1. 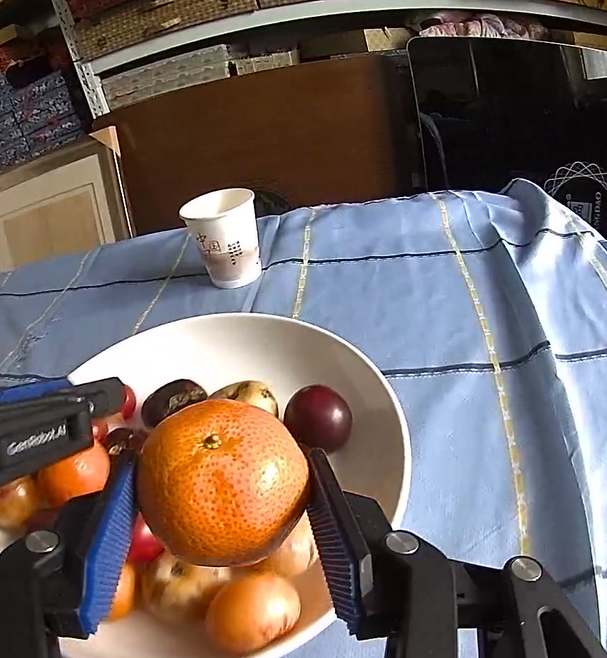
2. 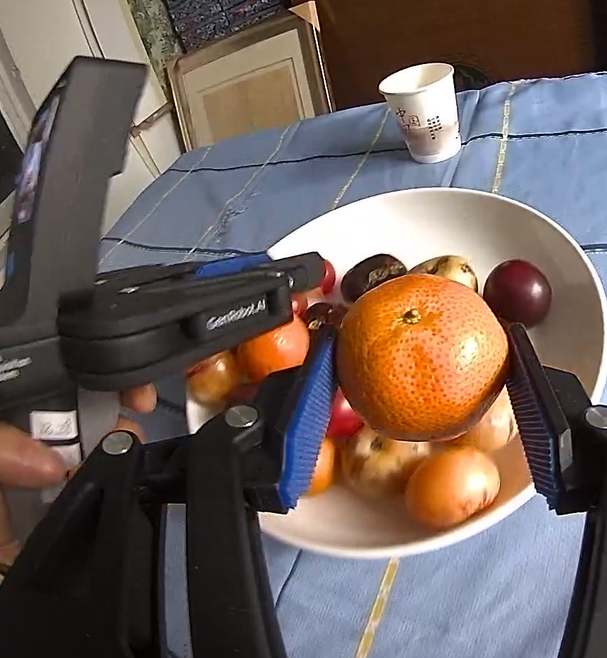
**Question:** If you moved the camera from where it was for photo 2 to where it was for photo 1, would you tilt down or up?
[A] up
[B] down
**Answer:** [A] up

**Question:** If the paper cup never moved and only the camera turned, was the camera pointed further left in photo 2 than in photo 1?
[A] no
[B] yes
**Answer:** [B] yes

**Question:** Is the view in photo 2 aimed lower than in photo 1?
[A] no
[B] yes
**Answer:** [B] yes

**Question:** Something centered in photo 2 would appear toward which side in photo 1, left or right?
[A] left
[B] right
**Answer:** [A] left

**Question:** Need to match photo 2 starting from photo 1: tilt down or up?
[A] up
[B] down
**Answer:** [B] down

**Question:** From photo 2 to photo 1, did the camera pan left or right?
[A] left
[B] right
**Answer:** [B] right

